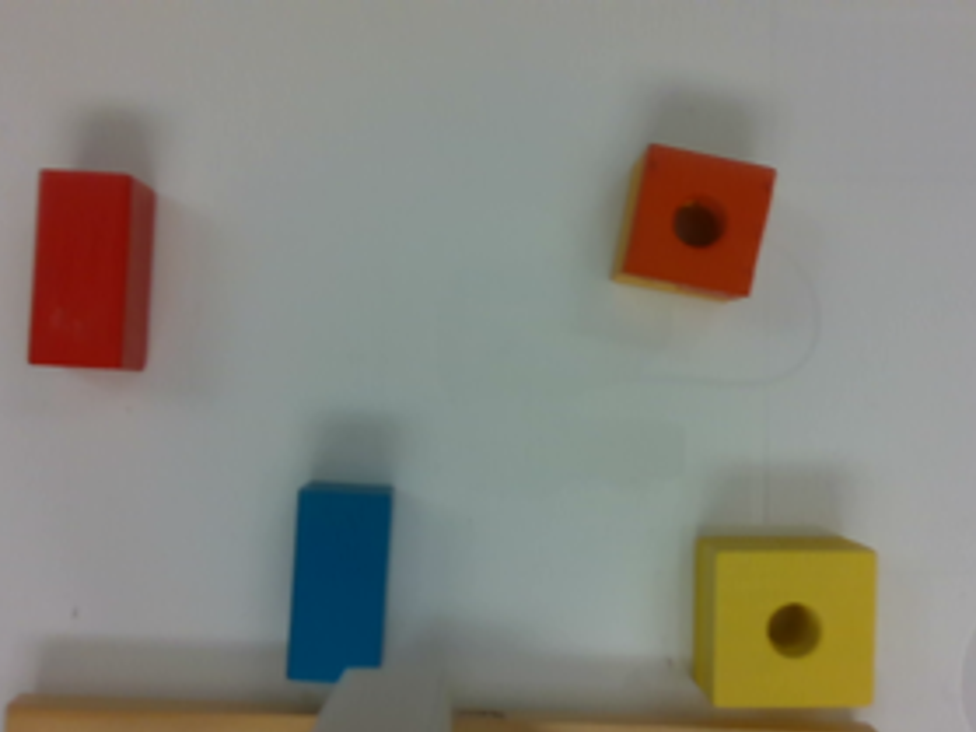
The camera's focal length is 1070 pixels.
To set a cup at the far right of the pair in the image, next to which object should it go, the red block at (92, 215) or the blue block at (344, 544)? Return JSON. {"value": "the blue block"}
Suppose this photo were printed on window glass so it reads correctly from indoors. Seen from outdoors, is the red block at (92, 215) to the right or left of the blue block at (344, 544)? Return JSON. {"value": "right"}
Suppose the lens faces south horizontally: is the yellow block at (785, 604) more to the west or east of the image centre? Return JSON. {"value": "west"}
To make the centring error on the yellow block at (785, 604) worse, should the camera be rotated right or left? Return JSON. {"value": "left"}
